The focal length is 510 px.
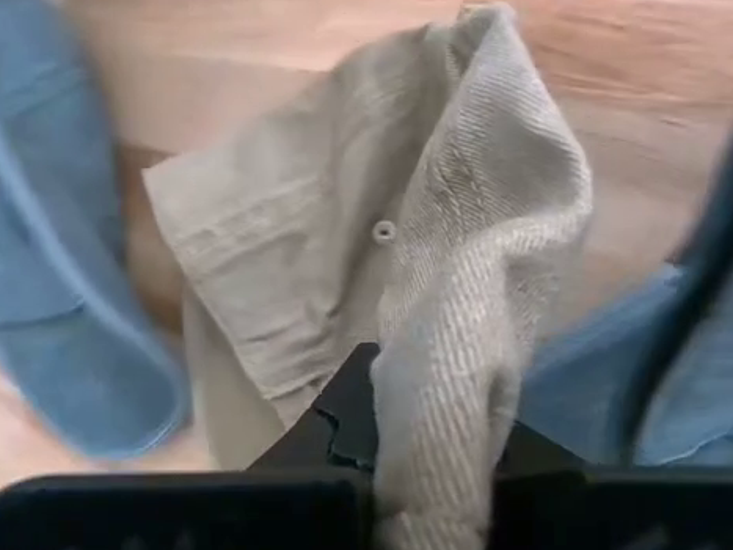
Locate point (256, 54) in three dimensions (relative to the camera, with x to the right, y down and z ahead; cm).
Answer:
(-4.8, -9.6, 21.9)

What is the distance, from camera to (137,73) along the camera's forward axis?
0.251m

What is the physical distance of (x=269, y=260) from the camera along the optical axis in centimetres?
19.2

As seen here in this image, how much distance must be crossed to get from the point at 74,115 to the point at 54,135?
0.014 metres

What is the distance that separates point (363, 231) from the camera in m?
0.182

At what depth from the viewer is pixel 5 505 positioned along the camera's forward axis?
0.033 m

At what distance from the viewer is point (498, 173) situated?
0.317 ft

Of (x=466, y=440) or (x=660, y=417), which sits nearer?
(x=466, y=440)

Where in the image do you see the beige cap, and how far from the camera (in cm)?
(350, 261), 18.3 cm

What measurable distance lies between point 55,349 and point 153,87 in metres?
0.148

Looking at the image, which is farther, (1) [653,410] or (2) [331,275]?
(2) [331,275]

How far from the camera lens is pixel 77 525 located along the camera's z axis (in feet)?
0.111

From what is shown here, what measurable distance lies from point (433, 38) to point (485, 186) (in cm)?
9.2

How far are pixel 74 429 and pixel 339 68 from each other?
0.720ft

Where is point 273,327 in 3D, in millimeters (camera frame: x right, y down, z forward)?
(-35, 20, 191)

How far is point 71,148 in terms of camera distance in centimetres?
24.2

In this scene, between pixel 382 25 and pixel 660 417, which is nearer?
pixel 660 417

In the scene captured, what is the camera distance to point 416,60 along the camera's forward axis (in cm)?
17.2
